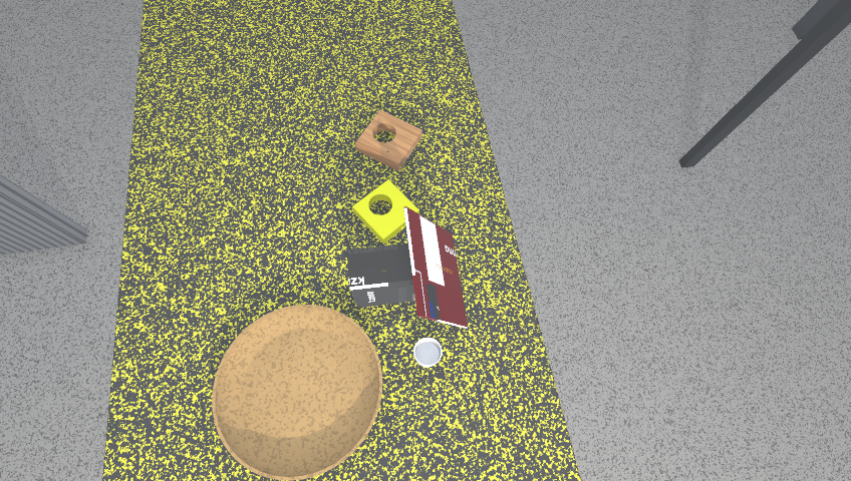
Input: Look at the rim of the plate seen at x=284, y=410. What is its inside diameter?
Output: 0.177 metres
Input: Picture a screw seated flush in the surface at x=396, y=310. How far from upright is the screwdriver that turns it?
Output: 0 deg
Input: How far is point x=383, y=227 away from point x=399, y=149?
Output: 0.120 metres
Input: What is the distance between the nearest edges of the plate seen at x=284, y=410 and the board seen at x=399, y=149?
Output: 0.215 metres
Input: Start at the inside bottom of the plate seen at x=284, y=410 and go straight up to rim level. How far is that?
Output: 0.021 metres
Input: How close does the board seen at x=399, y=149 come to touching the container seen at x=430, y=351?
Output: 0.238 metres
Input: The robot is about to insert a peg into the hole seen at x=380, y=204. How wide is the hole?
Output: 0.031 metres
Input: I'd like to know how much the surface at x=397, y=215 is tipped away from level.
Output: 0 deg
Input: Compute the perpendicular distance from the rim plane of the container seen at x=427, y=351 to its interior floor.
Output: 0.017 metres
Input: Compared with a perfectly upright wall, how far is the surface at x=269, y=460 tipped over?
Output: 55 deg
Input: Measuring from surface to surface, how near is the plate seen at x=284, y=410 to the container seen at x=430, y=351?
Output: 0.039 metres
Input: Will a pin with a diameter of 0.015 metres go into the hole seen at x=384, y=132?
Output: yes
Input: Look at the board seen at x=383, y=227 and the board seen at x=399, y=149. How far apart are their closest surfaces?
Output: 0.026 metres
